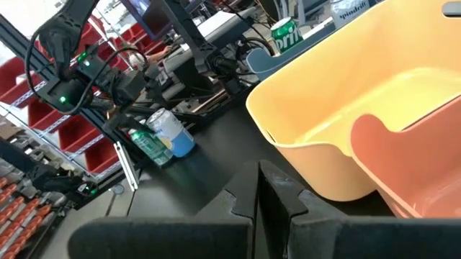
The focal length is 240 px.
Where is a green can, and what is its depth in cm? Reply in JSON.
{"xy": [285, 32], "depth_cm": 54.7}
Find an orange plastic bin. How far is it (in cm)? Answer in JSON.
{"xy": [382, 70], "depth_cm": 36.8}
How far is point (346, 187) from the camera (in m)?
0.242
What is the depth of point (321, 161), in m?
0.216
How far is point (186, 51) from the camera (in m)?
1.014
